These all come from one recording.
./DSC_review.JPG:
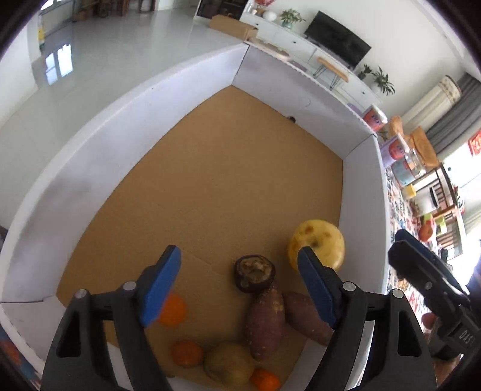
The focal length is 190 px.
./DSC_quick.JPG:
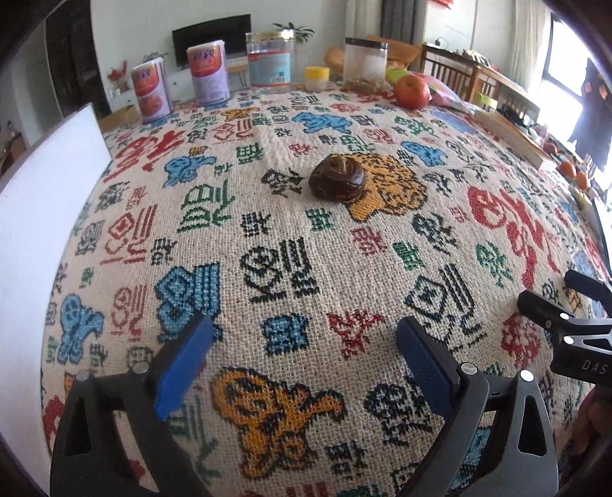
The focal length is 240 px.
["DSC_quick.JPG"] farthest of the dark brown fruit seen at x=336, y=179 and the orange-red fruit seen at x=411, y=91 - The orange-red fruit.
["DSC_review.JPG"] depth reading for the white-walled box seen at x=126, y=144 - 6 inches.
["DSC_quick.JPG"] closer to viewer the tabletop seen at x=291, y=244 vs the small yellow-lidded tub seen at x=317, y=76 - The tabletop.
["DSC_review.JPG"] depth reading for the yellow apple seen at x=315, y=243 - 7 inches.
